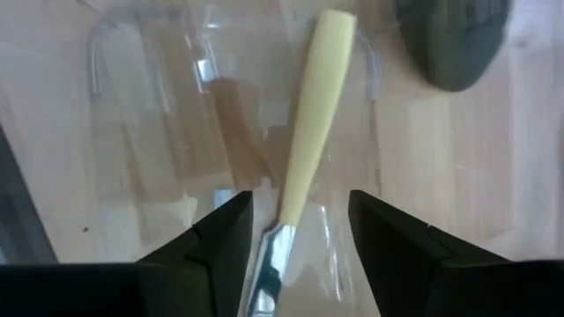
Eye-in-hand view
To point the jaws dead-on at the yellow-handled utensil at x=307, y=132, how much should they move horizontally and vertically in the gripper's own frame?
3 mm right; 17 mm up
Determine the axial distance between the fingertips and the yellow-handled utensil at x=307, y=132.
Approximately 43 mm
